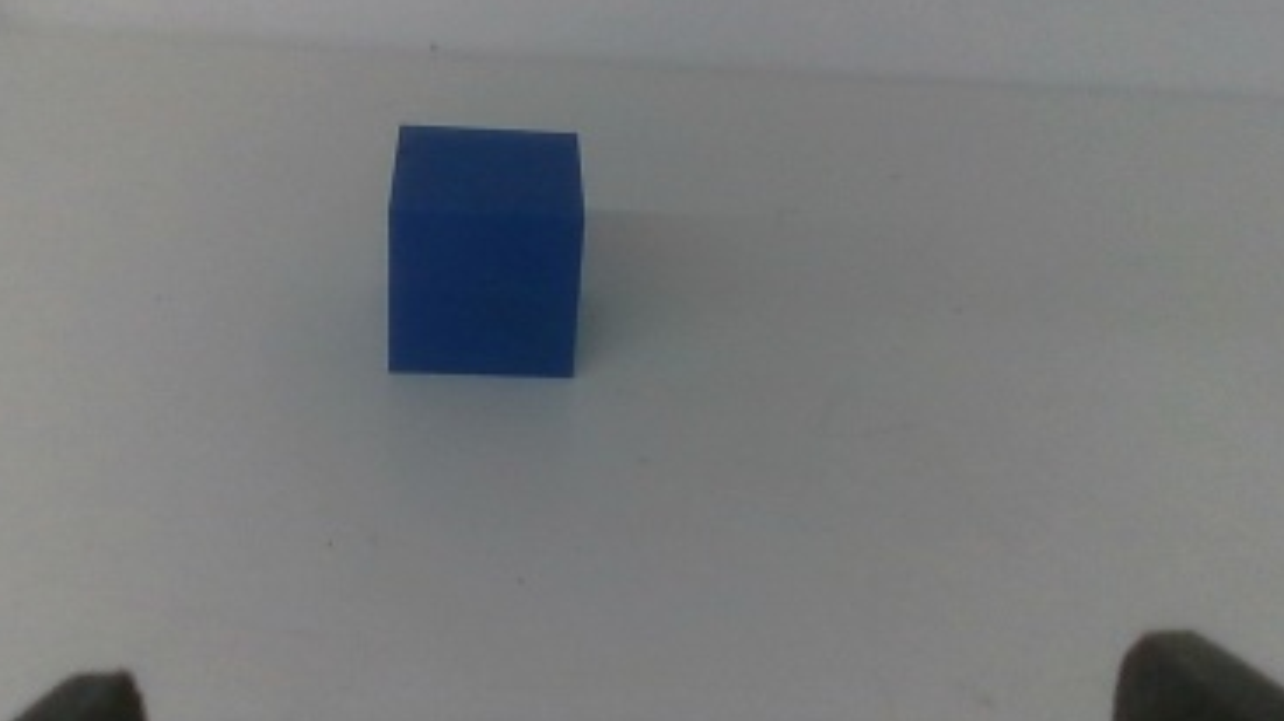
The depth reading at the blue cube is 41.3 cm.
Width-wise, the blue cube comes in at 5.0 cm.
